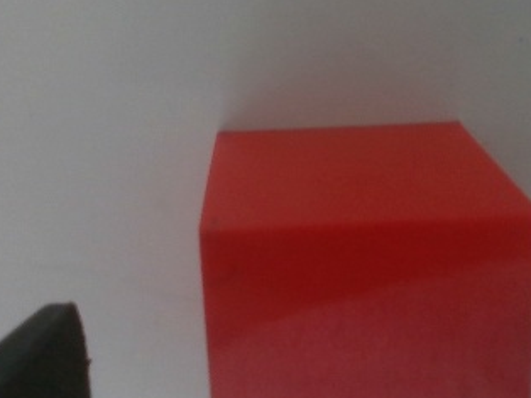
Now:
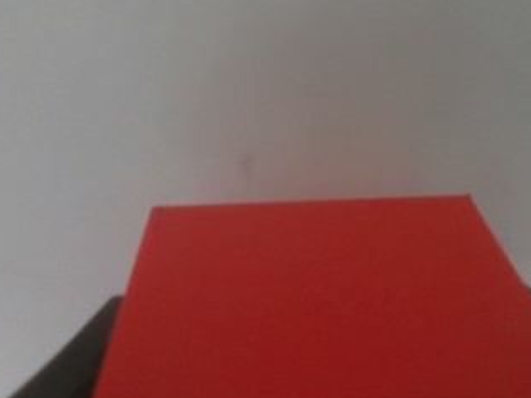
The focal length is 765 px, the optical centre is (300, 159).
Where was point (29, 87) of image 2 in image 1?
[102, 92]
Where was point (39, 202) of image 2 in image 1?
[107, 194]
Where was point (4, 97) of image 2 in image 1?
[80, 101]
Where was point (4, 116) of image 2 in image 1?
[79, 117]
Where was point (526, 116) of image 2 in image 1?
out of view
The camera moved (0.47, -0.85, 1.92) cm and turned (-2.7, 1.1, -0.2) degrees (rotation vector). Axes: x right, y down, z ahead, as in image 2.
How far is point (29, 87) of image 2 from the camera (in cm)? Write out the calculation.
Same point in image 1: (102, 92)
Lens distortion: small
Corrected for the turn = (102, 92) rotated by (2.7, -1.1, 0.2) degrees = (85, 54)
Disparity in x = 85 − 29 = 56 px
Pixels from centre = 85 − 300 = -215 px
Depth = (focal length × move right − pixels from centre × move ahead) / disparity = (765 × 0.47 − (-215) × 1.92) / 56 = (359.55 − (-412.8)) / 56 = 772.35 / 56 = 13.8 cm
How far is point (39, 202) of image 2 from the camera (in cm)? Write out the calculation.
Same point in image 1: (107, 194)
Lens distortion: small
Corrected for the turn = (107, 194) rotated by (2.7, -1.1, 0.2) degrees = (91, 157)
Disparity in x = 91 − 39 = 52 px
Pixels from centre = 91 − 300 = -209 px
Depth = (focal length × move right − pixels from centre × move ahead) / disparity = (765 × 0.47 − (-209) × 1.92) / 52 = (359.55 − (-401.28)) / 52 = 760.83 / 52 = 14.6 cm
